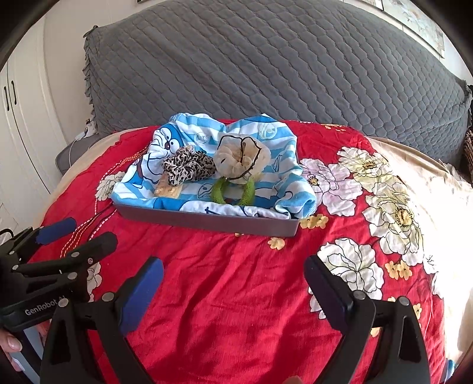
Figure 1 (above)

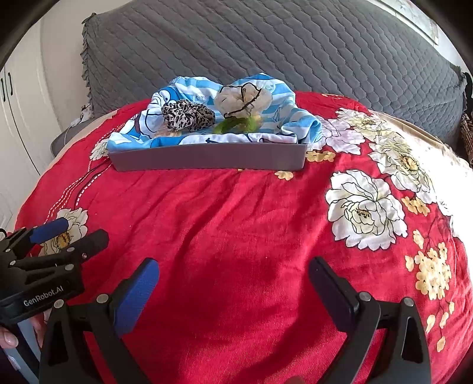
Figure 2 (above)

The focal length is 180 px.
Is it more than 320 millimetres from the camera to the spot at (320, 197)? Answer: No.
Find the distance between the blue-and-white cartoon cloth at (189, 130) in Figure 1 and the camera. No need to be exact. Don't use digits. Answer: Three hundred sixty-four millimetres.
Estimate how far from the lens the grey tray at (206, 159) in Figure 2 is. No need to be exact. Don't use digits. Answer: Two hundred twenty-two millimetres.
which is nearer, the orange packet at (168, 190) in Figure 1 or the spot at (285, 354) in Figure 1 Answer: The spot at (285, 354) in Figure 1.
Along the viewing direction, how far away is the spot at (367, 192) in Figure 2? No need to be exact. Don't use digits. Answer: One hundred sixty-six millimetres.
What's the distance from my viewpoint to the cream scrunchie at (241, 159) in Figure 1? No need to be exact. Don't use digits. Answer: Two hundred sixty-three millimetres.
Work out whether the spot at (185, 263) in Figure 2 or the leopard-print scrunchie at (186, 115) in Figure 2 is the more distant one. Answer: The leopard-print scrunchie at (186, 115) in Figure 2.
